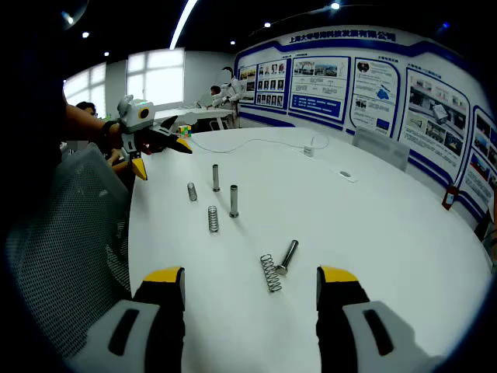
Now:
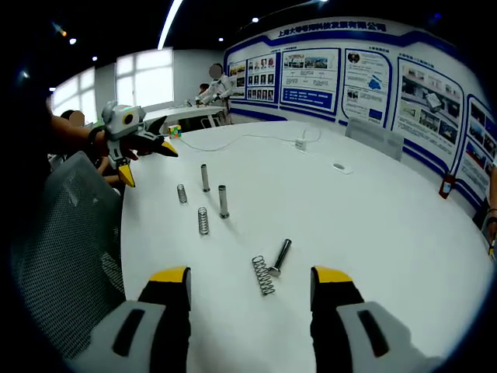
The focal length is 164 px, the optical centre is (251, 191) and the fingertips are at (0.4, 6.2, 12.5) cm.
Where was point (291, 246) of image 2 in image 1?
[298, 246]
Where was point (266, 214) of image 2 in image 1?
[274, 216]
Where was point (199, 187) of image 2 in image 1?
[209, 187]
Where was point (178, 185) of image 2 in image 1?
[188, 183]
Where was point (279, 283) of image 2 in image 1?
[286, 281]
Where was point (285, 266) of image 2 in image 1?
[292, 266]
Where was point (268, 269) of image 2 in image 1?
[276, 267]
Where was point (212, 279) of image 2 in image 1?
[217, 277]
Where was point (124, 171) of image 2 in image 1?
[137, 164]
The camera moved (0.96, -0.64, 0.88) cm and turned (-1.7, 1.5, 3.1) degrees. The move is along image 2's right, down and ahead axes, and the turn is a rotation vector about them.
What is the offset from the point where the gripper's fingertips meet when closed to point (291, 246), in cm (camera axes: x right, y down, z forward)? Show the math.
Match in image 1: (298, 246)
Lens distortion: small
Corrected for the turn = (298, 246) rotated by (1.7, -1.5, -3.1) degrees = (296, 238)
Parallax in y = 238 - 246 = -8 px, too small to triangulate
Depth ≈ 22.4 cm
Right of the camera ≈ 5.8 cm
Down from the camera ≈ 7.9 cm
From the fingertips = (right, down, depth) - fingertips = (5.8, 7.9, 22.4) - (0.4, 6.2, 12.5) = (5.4, 1.7, 9.9) cm
Between the fingers? no
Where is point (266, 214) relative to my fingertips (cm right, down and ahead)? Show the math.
Match in image 1: (274, 216)
Lens distortion: small
Corrected for the turn = (274, 216) rotated by (1.7, -1.5, -3.1) degrees = (271, 210)
Parallax in x = 271 - 266 = 5 px, too small to triangulate
Depth ≈ 28.0 cm
Right of the camera = (x - centre x) × depth / focal length = (266 - 251) × 28.0 / 164 = 2.6 cm
Down from the camera = (y - centre y) × depth / focal length = (214 - 191) × 28.0 / 164 = 3.9 cm
From the fingertips = (right, down, depth) - fingertips = (2.6, 3.9, 28.0) - (0.4, 6.2, 12.5) = (2.2, -2.3, 15.5) cm
Between the fingers? no
